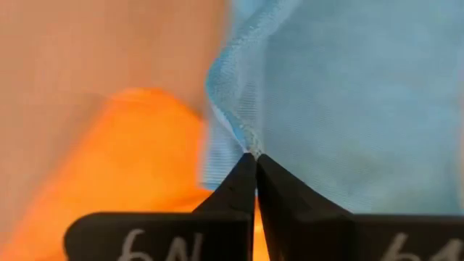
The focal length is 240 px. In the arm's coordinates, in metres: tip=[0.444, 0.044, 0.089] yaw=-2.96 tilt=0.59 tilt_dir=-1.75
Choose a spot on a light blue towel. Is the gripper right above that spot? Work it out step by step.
Light blue towel: pixel (334, 84)
Spot straight below the gripper: (219, 173)
Offset right in the picture ~ 0.114 m
Offset up in the picture ~ 0.088 m
Picture right, in the arm's axes = (cos(yaw), sin(yaw)) = (cos(-2.96), sin(-2.96)) = (-0.984, -0.181)
Picture up, in the arm's axes = (-sin(yaw), cos(yaw)) = (0.181, -0.984)
Move = offset right * picture right + offset up * picture up = 0.114 * (-0.984, -0.181) + 0.088 * (0.181, -0.984) = (-0.096, -0.107) m
Target = tip + move = (0.444, 0.044) + (-0.096, -0.107) = (0.348, -0.063) m
Distance to move = sqrt((-0.096)**2 + (-0.107)**2) = 0.144 m
Lined up (within 0.02 m)? 0.144 >= 0.02, so no
